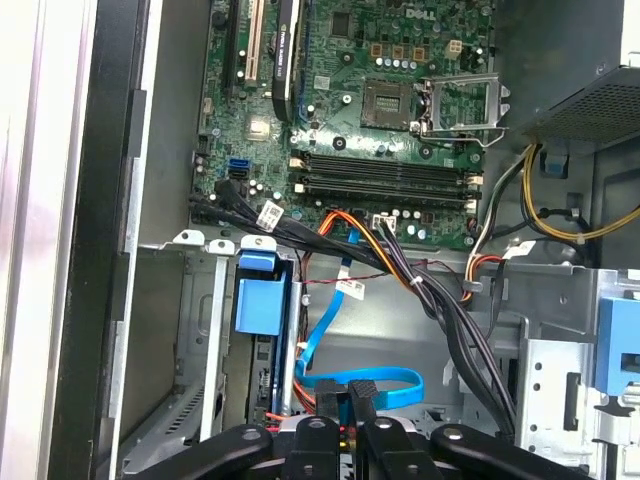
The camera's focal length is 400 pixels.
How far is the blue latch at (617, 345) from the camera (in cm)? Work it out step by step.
Actual span ≈ 4.6 cm
Edges: (617, 298), (617, 395)
Span in pixels = 395 - 298 = 97 px
Distance from the camera = focal length · actual span / span in pixels = 400 · 4.6 / 97 = 19.0 cm
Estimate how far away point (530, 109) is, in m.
0.286
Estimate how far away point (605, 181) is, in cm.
34.0
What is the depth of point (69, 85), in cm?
35.3
